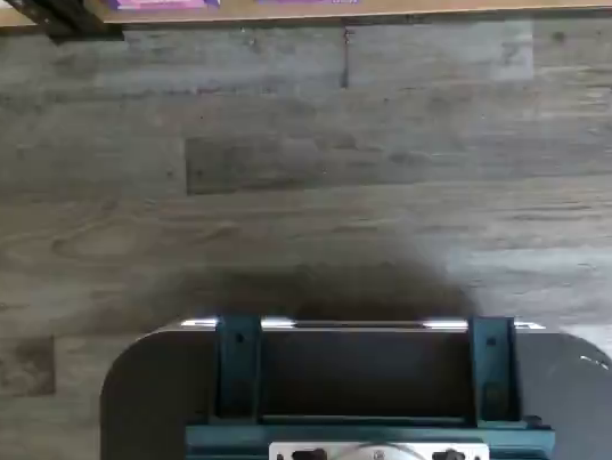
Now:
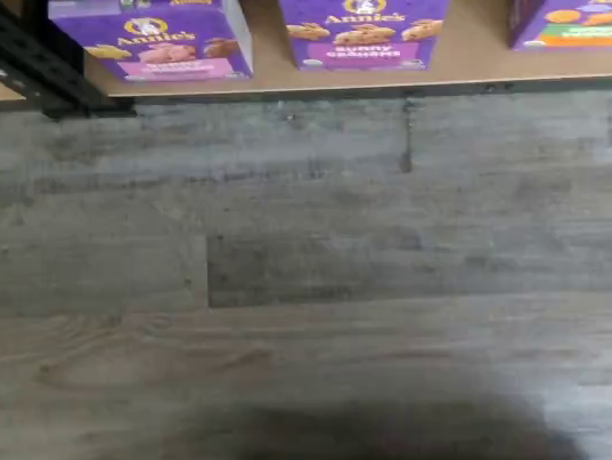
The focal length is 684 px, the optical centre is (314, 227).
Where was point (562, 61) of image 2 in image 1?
out of view
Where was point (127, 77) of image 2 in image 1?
[119, 7]
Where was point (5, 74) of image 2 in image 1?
[23, 4]
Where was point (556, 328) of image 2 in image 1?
[457, 208]
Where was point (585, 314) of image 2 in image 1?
[479, 198]
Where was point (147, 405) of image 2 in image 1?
[140, 271]
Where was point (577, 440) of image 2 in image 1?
[469, 291]
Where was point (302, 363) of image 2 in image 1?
[262, 237]
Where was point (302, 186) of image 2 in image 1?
[261, 98]
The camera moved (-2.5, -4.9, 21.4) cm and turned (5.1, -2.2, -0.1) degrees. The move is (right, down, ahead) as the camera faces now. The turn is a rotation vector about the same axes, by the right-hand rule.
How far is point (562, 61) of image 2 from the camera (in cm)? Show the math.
In image 1: out of view, so can't triangulate
Depth by eye ≈ 71.7 cm
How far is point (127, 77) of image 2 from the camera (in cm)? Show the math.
In image 1: (119, 7)
Lens distortion: small
Corrected for the turn = (119, 7) rotated by (-5.1, 2.2, 0.1) degrees = (152, 74)
Shift in x = 152 - 127 = 25 px
Pixels from centre = 152 - 314 = -162 px
Depth = (focal length × move right - pixels from centre × move ahead) / shift = (684 × (-2.5) - (-162) × 21.4) / 25 = (-1710 - (-3466.8)) / 25 = 1756.8 / 25 = 70.3 cm
